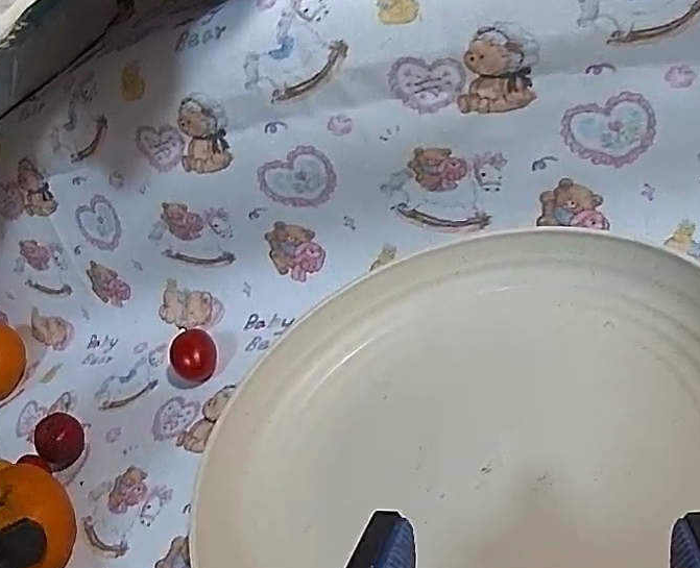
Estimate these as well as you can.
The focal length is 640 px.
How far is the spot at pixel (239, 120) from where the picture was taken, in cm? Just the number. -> 26.9
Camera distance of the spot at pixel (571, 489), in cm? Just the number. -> 17.3
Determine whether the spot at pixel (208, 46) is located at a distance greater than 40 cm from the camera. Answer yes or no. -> no
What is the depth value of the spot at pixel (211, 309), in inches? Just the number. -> 13.5
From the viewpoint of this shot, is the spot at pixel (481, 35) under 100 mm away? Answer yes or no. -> no
